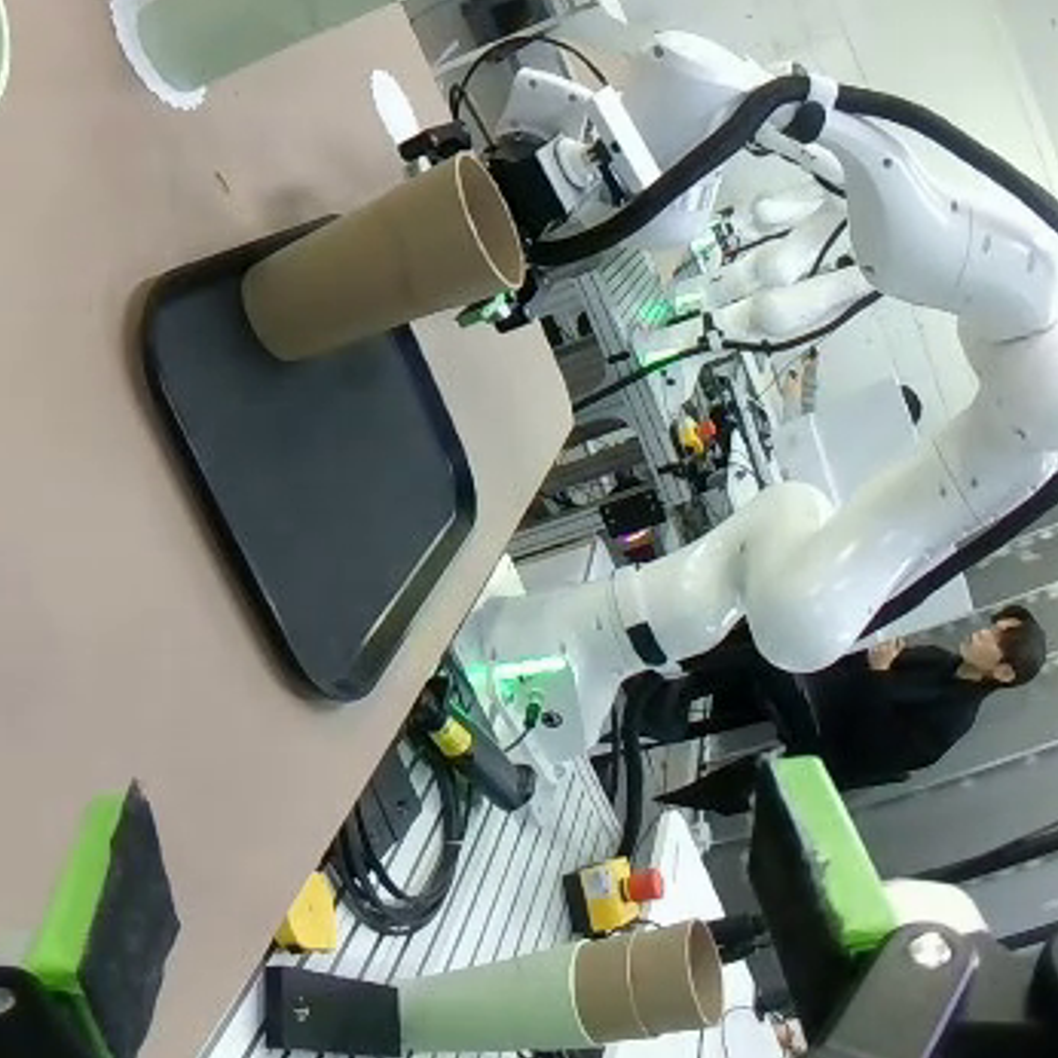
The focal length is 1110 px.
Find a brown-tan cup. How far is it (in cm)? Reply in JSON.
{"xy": [432, 249], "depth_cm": 60.2}
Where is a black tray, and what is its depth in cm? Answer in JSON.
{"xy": [331, 469], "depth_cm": 69.2}
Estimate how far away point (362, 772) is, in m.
0.60
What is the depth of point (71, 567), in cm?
45.4
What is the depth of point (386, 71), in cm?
104.0
